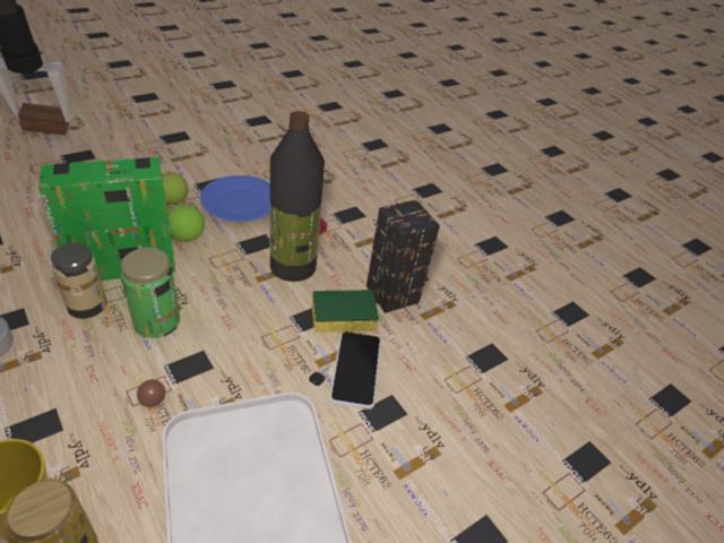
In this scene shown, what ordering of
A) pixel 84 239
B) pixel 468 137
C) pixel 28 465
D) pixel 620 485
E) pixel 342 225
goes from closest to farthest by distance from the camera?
pixel 28 465, pixel 620 485, pixel 84 239, pixel 342 225, pixel 468 137

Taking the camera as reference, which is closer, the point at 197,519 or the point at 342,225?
the point at 197,519

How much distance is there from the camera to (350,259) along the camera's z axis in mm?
1092

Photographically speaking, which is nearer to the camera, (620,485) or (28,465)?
(28,465)

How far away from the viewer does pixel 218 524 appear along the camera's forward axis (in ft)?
2.289

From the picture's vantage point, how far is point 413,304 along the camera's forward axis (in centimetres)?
102.0

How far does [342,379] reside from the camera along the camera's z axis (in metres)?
0.873

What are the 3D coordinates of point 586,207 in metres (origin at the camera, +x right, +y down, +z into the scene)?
(0.531, -0.151, 1.322)

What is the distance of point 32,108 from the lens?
1.160m

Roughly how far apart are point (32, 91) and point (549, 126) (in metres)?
1.391

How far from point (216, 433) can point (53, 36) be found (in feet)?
4.804

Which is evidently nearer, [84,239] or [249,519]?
[249,519]

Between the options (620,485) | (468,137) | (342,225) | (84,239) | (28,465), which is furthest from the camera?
(468,137)

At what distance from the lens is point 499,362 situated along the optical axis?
0.945 metres

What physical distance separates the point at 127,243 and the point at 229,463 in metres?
0.415

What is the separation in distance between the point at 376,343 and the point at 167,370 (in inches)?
13.06

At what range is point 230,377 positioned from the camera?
0.862 meters

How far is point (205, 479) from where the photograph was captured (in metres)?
0.738

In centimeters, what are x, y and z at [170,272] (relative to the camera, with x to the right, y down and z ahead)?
(-28.9, 0.1, 84.4)

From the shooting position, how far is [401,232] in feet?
2.872

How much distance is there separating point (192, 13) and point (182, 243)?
1.224m

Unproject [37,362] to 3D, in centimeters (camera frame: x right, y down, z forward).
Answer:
(-48.8, 13.7, 84.2)

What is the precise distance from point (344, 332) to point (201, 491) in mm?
336
